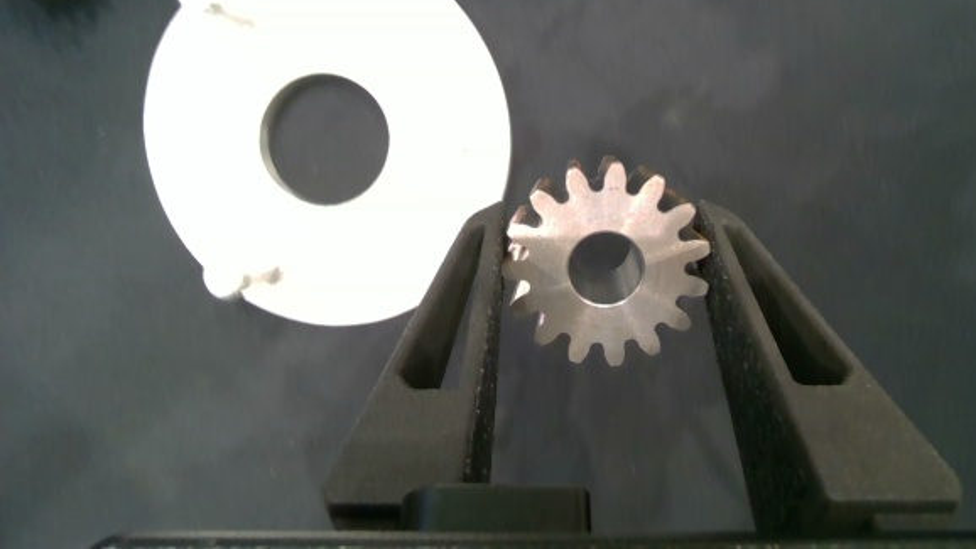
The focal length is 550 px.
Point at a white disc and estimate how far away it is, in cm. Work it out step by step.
Position in the image: (316, 7)
Endpoints: (146, 133), (509, 133)
Size in the image = 509 - 146 = 363 px
True size ≈ 14.2 cm
Depth = focal length × true size / size in the image = 550 × 14.2 / 363 = 21.5 cm
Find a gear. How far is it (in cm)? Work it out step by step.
Position in the image: (635, 254)
Endpoints: (513, 216), (676, 298)
Size in the image = √((676 - 513)² + (298 - 216)²) = 182 px
True size ≈ 3.6 cm
Depth = focal length × true size / size in the image = 550 × 3.6 / 182 = 10.9 cm
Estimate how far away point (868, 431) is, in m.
0.069
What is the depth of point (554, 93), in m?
0.205
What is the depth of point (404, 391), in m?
0.075
